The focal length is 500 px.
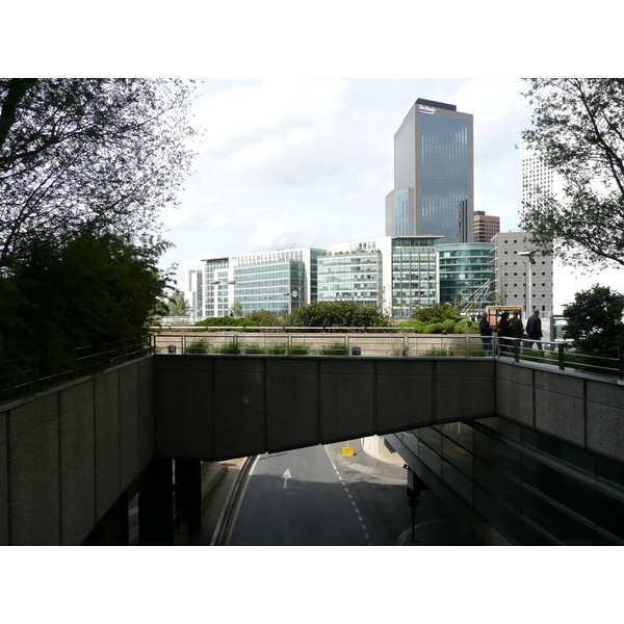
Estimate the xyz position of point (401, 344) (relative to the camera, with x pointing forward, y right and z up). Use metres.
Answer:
(13.80, 2.48, -0.90)

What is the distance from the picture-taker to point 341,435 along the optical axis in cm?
1382

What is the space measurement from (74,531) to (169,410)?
18.3 ft

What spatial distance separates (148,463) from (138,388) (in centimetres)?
229

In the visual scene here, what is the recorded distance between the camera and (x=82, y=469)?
29.9 ft

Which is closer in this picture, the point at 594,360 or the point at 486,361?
the point at 594,360

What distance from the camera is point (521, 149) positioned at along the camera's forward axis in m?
12.2

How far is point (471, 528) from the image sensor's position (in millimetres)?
15328

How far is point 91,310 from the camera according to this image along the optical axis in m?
9.46

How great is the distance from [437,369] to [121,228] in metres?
8.73

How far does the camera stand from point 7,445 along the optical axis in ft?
22.4

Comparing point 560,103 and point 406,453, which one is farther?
point 406,453

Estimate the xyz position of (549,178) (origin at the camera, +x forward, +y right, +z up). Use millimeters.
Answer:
(12102, 5757, 3237)

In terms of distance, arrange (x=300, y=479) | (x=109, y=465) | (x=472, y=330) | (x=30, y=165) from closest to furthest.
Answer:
(x=30, y=165), (x=109, y=465), (x=472, y=330), (x=300, y=479)

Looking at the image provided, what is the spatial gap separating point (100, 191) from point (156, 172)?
175 cm

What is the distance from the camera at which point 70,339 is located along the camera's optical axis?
8.55 meters

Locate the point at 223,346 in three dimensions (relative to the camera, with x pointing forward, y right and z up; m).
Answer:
(14.41, -2.57, -1.01)

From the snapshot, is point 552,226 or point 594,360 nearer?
point 594,360

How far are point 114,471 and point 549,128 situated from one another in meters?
12.6

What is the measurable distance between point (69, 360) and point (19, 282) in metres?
1.64

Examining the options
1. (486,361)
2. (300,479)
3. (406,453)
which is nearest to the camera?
(486,361)

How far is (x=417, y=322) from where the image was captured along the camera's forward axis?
24.5m

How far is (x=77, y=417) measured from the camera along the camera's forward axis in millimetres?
8977
